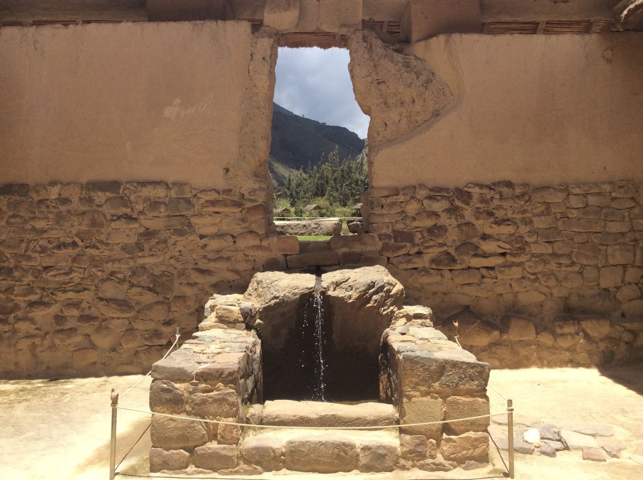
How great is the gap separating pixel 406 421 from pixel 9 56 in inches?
199

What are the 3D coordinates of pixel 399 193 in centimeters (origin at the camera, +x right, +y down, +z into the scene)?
(78, -46, 514)

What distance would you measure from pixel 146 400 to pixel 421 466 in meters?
2.50

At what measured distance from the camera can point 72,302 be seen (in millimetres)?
5020

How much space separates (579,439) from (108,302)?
165 inches

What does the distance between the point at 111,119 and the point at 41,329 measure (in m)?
2.18

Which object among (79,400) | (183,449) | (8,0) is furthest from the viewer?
(8,0)

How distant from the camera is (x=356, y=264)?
5.13m

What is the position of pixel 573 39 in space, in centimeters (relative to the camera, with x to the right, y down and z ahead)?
(253, -200, 513)

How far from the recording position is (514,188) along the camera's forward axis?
16.8ft

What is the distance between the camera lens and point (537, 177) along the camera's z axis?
16.9 ft

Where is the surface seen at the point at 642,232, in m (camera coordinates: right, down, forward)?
(3.21, -0.08, 5.13)

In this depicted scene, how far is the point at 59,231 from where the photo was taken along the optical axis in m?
5.02

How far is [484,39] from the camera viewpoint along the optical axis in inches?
202

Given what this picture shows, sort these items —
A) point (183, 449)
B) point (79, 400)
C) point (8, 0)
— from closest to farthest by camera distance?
point (183, 449)
point (79, 400)
point (8, 0)

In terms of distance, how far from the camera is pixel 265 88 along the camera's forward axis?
16.8 ft

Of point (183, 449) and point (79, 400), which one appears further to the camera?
point (79, 400)

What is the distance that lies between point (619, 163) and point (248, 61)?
3.85m

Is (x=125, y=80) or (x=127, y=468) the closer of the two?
(x=127, y=468)

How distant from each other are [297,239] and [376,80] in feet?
5.99

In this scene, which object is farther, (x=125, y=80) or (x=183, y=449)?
(x=125, y=80)

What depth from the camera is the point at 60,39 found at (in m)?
5.09

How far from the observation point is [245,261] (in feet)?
16.6
